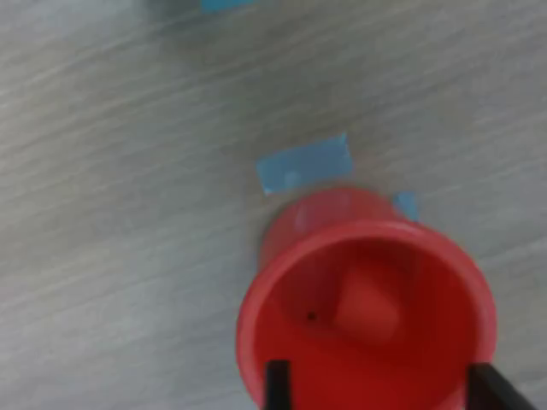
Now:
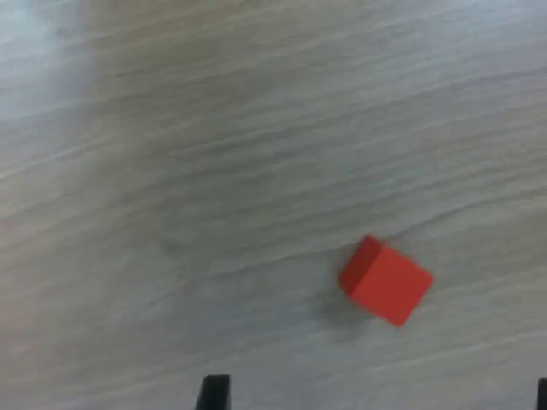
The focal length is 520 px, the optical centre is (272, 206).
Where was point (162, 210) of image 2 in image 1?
out of view
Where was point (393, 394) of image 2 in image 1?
out of view
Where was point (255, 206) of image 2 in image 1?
out of view
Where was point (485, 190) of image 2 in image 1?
out of view
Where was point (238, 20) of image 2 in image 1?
out of view
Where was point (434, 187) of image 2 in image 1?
out of view
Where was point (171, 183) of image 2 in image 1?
out of view
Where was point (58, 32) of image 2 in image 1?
out of view
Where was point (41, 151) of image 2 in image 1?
out of view
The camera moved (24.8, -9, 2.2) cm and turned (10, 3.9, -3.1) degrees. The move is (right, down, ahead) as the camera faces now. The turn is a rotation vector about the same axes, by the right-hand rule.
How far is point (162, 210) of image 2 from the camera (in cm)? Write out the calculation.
Match in image 1: out of view, so can't triangulate
Depth ~ 22.3 cm
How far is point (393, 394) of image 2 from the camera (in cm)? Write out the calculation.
Match in image 1: out of view, so can't triangulate
Depth ~ 24.3 cm
